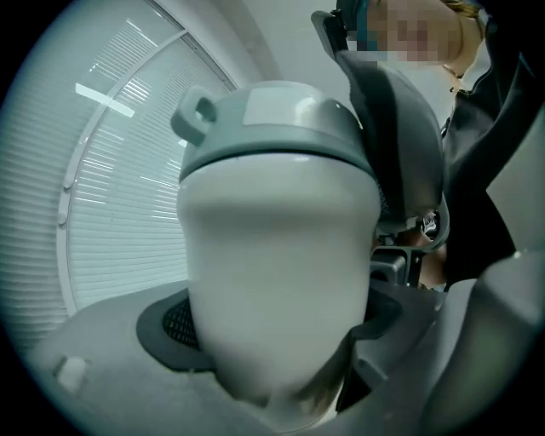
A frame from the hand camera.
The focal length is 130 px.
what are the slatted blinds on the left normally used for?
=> They're for blocking light and giving privacy at a window.
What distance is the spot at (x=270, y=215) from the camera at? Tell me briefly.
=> The spot at (x=270, y=215) appears at a camera distance of 5.4 centimeters.
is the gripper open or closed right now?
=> It's partly open, with its jaws on either side of the object in the middle.
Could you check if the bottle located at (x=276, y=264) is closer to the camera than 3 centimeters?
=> No.
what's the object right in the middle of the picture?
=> a white bottle with a grey-green lid
